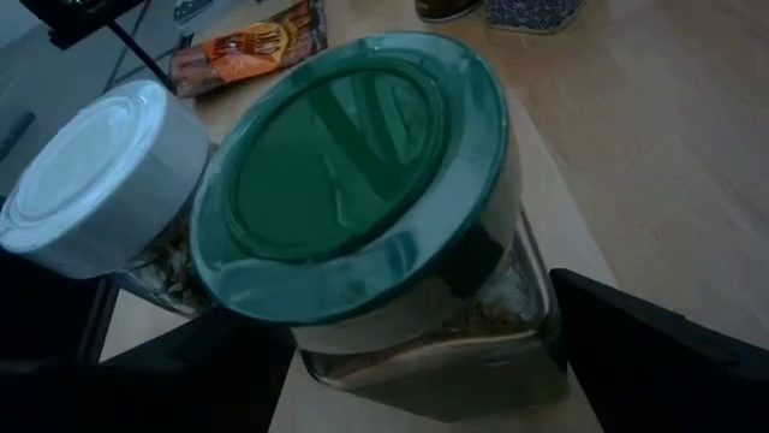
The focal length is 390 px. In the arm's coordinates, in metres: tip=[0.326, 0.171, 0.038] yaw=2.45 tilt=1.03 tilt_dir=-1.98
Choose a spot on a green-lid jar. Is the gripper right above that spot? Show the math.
Green-lid jar: at (361, 167)
Spot straight below the gripper: (424, 284)
Error right in the image ≈ 0.010 m, ignoring height (the point only appears left of the landing spot because of the viewpoint)
Error up in the image ≈ -0.007 m, ignoring height (the point only appears above the landing spot because of the viewpoint)
Image right, in the arm's axes = (cos(yaw), sin(yaw)) = (cos(2.45), sin(2.45)) = (-0.770, 0.638)
Image up, in the arm's axes = (-sin(yaw), cos(yaw)) = (-0.638, -0.770)
Move = error right * image right + error up * image up = 0.010 * (-0.770, 0.638) + (-0.007) * (-0.638, -0.770) = (-0.003, 0.012) m
Target = tip + move = (0.326, 0.171) + (-0.003, 0.012) = (0.323, 0.183) m
Distance to move = sqrt((-0.003)^2 + 0.012^2) = 0.012 m
Lined up (within 0.02 m)? 0.012 < 0.02, so yes
